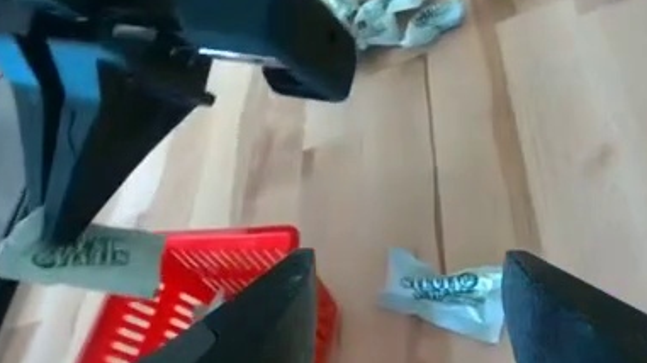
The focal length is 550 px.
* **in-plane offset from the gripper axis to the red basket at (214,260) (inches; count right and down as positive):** [-3.3, 3.0]
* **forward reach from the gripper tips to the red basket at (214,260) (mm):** 146
